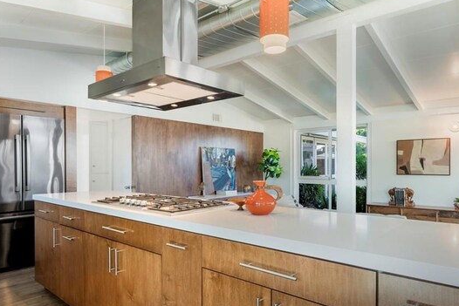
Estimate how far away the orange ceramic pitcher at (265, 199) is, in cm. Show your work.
Edges: (265, 180), (251, 214)
Physical size ≈ 21.8 cm
Apparent size = √((265 − 251)² + (214 − 180)²) = 37 px
Focal length ≈ 310 px
Distance = focal length × physical size ÷ apparent size = 310 × 21.8 ÷ 37 = 182.6 cm
